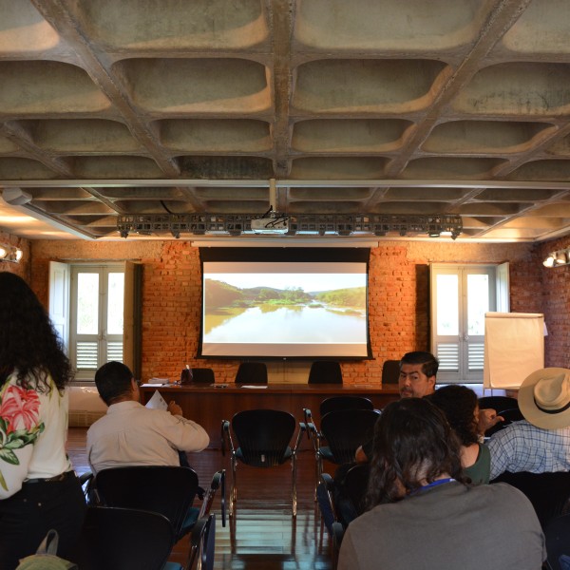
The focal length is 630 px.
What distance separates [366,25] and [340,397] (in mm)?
3965

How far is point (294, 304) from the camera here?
35.6 ft

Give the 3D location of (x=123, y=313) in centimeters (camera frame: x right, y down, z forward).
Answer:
(-265, 48, 1028)

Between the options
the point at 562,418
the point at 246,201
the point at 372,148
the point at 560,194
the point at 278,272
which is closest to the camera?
the point at 562,418

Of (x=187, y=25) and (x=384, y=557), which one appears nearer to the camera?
(x=384, y=557)

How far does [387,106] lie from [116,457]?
2.96 metres

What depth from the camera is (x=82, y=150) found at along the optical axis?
550cm

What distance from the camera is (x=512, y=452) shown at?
10.8 feet

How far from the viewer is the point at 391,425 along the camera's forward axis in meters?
1.70

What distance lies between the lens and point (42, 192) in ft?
24.6

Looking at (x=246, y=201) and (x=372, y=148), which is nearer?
(x=372, y=148)

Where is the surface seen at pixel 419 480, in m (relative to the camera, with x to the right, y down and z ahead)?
(0.35, 0.51, 1.63)

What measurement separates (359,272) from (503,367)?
2.81m

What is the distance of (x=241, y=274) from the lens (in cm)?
1086

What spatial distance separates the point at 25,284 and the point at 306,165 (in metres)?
4.76

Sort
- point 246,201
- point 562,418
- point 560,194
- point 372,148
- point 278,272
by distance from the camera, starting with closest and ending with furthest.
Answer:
1. point 562,418
2. point 372,148
3. point 560,194
4. point 246,201
5. point 278,272

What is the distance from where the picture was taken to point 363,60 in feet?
14.5

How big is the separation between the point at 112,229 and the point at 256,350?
123 inches

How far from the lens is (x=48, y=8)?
3105mm

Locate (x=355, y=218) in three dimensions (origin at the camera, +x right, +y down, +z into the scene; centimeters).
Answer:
(95, -89, 841)

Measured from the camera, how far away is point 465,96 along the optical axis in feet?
14.6

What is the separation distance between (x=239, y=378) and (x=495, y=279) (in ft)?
17.1

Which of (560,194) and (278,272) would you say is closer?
(560,194)
